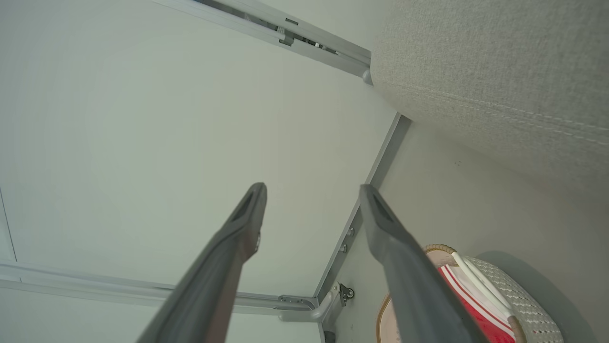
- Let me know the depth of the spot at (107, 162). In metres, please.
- About 0.689 m from the camera.
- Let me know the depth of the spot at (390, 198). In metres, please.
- About 0.811 m from the camera.
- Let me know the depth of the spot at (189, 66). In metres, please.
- About 0.627 m from the camera.
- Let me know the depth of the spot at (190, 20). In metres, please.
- About 0.586 m from the camera.
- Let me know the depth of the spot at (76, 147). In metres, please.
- About 0.658 m from the camera.
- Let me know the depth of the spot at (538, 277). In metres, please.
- About 0.378 m from the camera.
